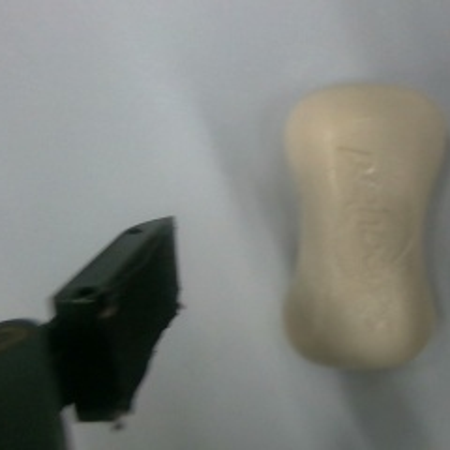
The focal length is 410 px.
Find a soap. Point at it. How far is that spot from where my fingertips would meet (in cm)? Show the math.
Where the fingertips would meet: pixel (316, 248), depth ≈ 11.2 cm
Soap: pixel (366, 132), depth ≈ 12.0 cm
Forward = object depth − fingertip depth = 12.0 − 11.2 = 0.8 cm
Right of the fingertips ≈ 1.5 cm
Down from the fingertips ≈ -3.4 cm
Straight-line distance = √(forward² + right² + down²) = √(0.8² + 1.5² + (-3.4)²) = 3.8 cm
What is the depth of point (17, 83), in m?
0.149
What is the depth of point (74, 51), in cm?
14.7
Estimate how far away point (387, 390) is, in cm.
16.6
